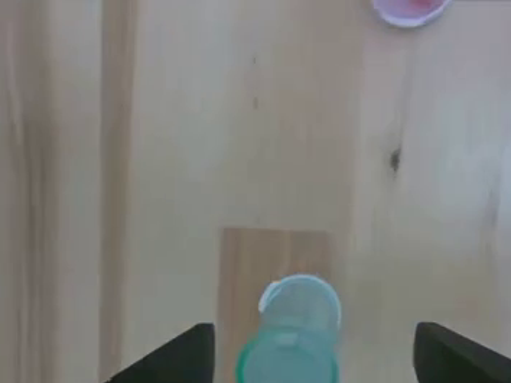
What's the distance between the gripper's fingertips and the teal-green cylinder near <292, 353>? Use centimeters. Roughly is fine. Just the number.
1
